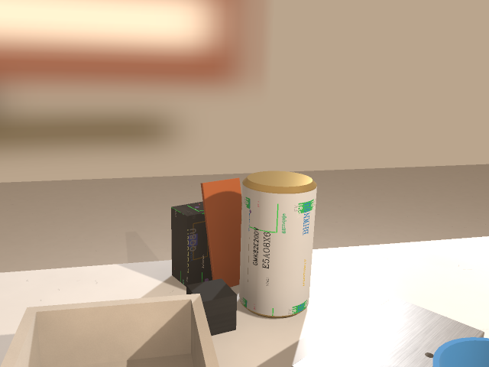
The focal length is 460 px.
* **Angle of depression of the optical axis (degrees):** 15
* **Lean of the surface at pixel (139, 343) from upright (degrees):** 0
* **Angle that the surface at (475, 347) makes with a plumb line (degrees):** 8
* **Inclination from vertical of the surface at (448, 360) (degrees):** 8
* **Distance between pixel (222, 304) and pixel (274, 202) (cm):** 9
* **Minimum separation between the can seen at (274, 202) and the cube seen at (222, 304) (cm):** 2
